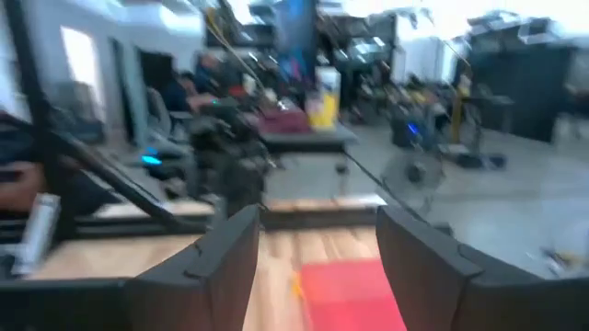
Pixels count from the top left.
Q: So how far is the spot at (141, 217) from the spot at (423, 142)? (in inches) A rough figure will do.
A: 171in
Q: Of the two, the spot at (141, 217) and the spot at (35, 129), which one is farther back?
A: the spot at (141, 217)
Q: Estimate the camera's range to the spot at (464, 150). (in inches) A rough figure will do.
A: 157in
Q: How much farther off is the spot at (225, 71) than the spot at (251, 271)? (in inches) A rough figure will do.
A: 148in
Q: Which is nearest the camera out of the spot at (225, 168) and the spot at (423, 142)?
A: the spot at (225, 168)
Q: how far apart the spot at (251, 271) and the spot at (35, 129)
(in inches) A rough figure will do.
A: 26in
